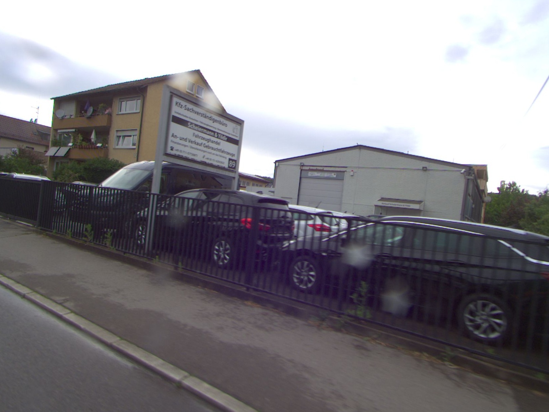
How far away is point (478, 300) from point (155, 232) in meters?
5.47

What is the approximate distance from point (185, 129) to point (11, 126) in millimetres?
61412

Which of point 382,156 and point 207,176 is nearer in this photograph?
point 207,176

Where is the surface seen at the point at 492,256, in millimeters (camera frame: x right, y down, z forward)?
(2845, 633, 4342)

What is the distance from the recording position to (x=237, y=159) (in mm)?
9605

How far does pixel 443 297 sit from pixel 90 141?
35391 millimetres

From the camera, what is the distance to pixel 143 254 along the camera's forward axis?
7.47 metres

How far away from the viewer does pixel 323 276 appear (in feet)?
18.2

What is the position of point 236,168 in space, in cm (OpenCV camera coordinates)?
(-106, -101, 953)

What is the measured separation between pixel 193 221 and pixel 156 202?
6.40 ft

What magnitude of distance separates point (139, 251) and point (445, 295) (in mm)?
6348

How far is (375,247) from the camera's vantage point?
4.24 m

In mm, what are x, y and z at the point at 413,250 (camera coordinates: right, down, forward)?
(1997, 618, 4800)

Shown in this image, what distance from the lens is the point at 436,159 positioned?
901 inches

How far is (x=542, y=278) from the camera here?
3287 millimetres

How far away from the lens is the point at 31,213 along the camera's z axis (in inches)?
396

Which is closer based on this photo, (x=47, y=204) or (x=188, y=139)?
(x=188, y=139)

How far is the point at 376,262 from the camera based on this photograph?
4987 millimetres

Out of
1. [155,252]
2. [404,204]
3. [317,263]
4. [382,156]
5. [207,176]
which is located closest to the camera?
[317,263]

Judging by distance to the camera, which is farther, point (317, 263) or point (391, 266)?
point (317, 263)

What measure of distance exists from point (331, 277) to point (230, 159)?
514cm

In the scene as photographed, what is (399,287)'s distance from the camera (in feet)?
15.4

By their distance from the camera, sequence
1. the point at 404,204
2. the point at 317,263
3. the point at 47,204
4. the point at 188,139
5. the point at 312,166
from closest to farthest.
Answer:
the point at 317,263
the point at 188,139
the point at 47,204
the point at 404,204
the point at 312,166
